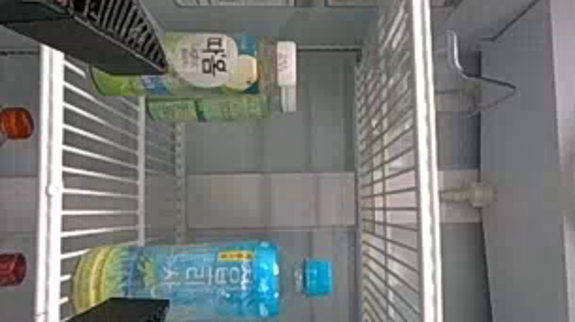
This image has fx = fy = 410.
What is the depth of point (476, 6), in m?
0.504
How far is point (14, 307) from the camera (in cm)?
63.6
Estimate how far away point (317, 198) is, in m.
0.638
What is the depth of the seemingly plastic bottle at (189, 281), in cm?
32.9
